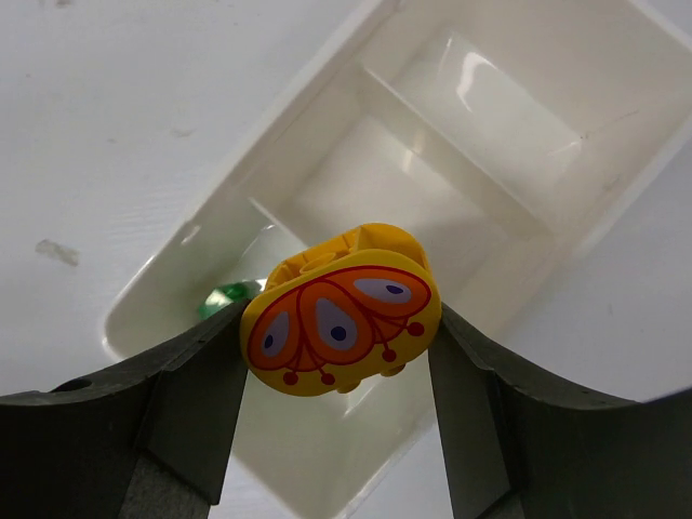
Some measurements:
am i right that the point at x=509, y=387 is further from camera than the point at x=48, y=334

no

What's the range from the camera to the point at x=351, y=72?

208 mm

Camera distance of the point at x=330, y=442?

246 mm

In terms of depth, which comes first from the camera: the point at x=527, y=385 or the point at x=156, y=177?

the point at x=527, y=385

How far do you reckon the point at x=156, y=177 is from the point at x=330, y=442?

201 mm

Tell me how far into the scene the point at x=661, y=366 sits, measured from the camera.

269 mm

Distance between the point at x=351, y=72 and the point at x=527, y=385 please

177 mm

